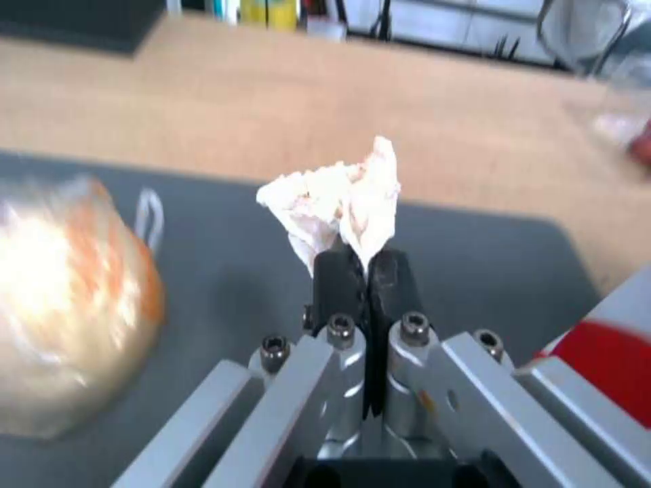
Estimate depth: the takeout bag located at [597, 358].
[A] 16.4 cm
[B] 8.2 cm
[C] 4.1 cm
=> [A]
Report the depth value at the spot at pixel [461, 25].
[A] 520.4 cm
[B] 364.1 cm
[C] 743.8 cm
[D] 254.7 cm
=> [D]
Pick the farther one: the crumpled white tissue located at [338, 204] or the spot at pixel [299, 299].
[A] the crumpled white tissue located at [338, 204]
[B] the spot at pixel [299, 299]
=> [B]
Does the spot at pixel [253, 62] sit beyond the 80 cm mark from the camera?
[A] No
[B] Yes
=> [A]
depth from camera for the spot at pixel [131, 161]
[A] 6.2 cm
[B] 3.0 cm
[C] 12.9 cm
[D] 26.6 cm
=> [D]
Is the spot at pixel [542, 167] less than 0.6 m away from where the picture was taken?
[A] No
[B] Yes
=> [B]
